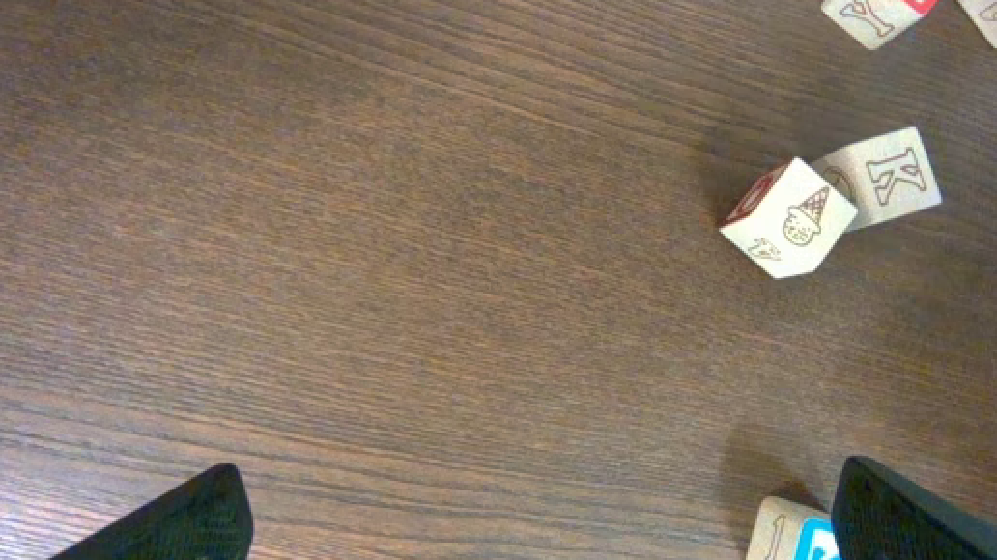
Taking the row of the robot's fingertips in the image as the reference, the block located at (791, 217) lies above it.
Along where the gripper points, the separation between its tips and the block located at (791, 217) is 13.6 centimeters.
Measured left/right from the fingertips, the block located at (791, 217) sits 8.7 centimeters right.
